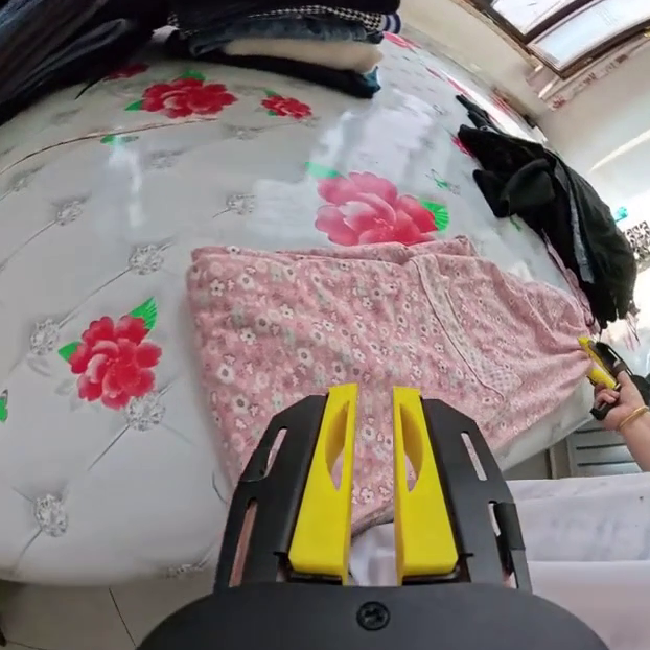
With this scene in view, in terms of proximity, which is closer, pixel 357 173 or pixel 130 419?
pixel 130 419

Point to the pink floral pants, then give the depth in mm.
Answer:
(366, 327), 329 mm

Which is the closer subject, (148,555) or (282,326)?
(148,555)

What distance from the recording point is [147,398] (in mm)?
228

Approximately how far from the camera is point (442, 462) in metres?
0.075

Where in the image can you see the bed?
(84, 223)

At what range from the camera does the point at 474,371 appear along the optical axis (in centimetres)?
35.1

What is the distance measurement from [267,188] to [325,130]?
219 millimetres

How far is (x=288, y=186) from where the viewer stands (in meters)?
0.390

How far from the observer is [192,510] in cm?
19.9

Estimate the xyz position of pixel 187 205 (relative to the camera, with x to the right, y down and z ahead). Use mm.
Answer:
(-164, -145, 325)

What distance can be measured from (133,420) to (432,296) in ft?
1.233

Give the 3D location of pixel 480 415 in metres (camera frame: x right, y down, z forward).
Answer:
(0.195, 0.109, 0.322)

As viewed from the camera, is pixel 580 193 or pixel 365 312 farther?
pixel 580 193

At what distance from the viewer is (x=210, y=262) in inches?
10.64

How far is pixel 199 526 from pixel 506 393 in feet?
1.313

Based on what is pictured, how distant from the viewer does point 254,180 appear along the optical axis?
37.5 cm

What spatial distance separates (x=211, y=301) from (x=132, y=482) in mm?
169

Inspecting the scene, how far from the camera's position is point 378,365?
311 mm
